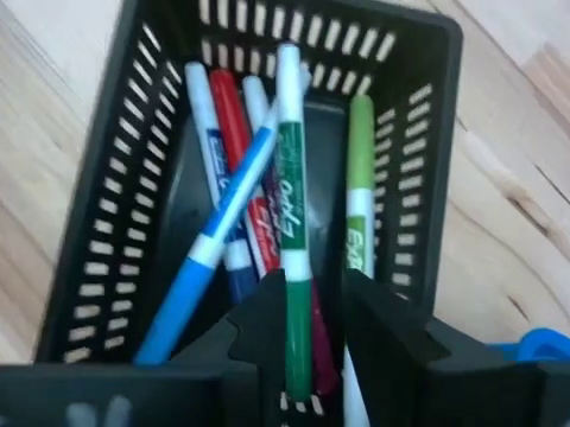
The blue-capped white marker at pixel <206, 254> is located 52mm from the end effector's fingertips.
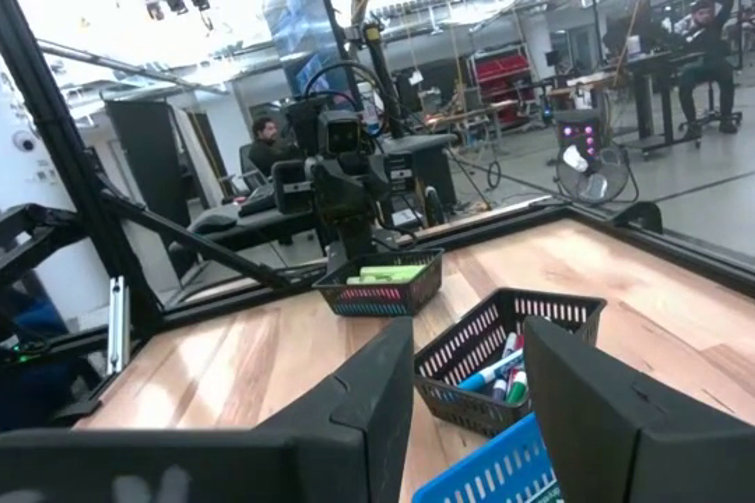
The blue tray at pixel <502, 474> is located 184mm from the end effector's fingertips.
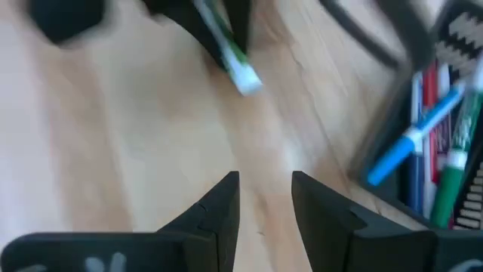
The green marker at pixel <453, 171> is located 157mm from the end effector's fingertips.
